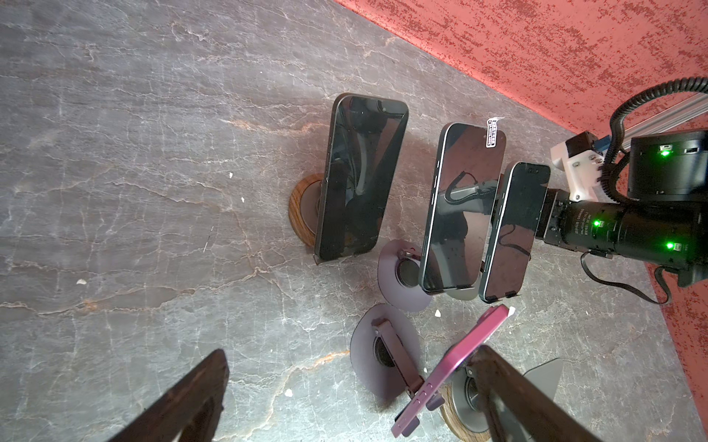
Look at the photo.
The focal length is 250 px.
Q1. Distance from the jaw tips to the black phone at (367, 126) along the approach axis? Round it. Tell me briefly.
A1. That'd be 15 cm.

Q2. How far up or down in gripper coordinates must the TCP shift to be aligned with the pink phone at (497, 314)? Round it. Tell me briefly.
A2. It's 4 cm down.

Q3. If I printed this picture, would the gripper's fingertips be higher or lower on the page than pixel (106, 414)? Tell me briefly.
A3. In the picture, the gripper's fingertips appear higher than pixel (106, 414).

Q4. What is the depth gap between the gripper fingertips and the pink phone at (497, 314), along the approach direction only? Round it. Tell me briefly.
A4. Still 6 cm.

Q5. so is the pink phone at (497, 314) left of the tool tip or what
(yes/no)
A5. No.

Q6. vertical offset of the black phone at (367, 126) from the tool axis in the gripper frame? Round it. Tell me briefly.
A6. 6 cm up in the tool frame.

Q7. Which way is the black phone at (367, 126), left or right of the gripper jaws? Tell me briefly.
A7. From what I can see, right.

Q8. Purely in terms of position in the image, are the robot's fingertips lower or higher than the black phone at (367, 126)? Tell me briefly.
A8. In the image, the robot's fingertips appear lower than the black phone at (367, 126).

